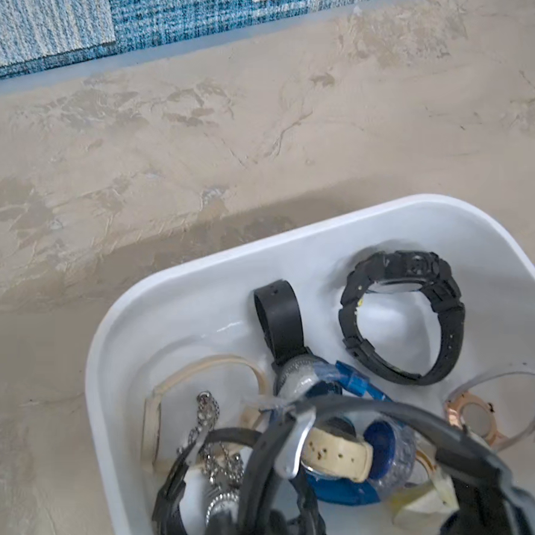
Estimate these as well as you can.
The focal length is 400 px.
**Question:** If the image were flipped top to bottom before planning, on which side, right or left, would the watch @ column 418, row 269 appear?
1) right
2) left
**Answer:** 1)

**Question:** For someone facing the lens head-on, which arm, right or left, would have to reach across their body to touch the watch?
1) left
2) right
**Answer:** 2)

